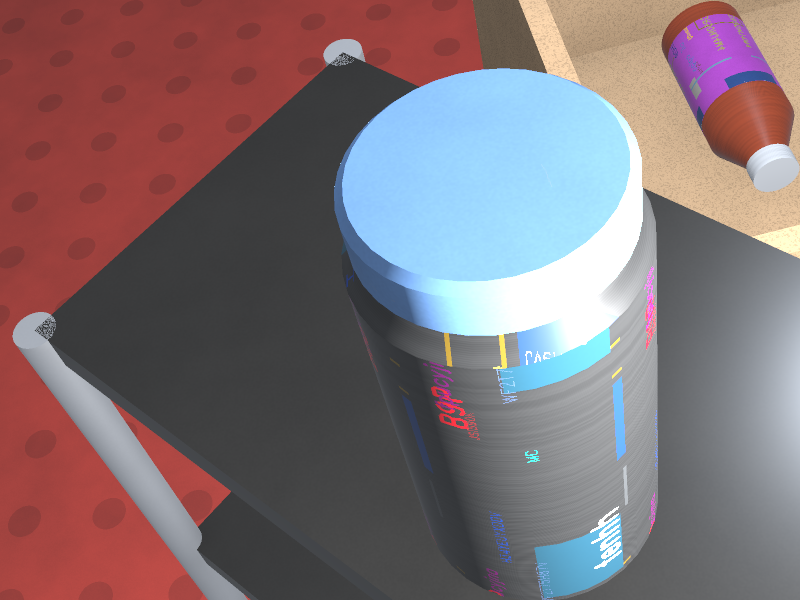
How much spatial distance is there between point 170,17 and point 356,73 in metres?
0.631

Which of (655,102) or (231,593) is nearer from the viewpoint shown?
(231,593)

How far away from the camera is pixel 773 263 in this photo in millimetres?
348

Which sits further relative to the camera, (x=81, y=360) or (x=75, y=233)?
(x=75, y=233)

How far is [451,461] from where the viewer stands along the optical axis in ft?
0.801

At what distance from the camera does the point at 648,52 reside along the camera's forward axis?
0.880m

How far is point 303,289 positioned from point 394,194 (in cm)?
16.4

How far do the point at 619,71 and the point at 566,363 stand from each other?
27.46 inches

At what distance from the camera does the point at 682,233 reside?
361 mm

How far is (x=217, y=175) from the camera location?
413mm

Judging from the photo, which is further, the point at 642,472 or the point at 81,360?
the point at 81,360

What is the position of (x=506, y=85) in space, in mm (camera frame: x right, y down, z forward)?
(20, -41, 225)

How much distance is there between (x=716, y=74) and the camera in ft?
2.549

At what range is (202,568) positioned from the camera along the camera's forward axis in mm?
513

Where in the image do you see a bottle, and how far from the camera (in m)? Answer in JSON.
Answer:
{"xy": [732, 92], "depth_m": 0.763}

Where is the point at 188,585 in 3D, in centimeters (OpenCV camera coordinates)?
(-12.3, 16.6, 68.2)

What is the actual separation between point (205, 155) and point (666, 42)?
35.2 cm

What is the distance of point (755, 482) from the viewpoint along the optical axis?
0.307m
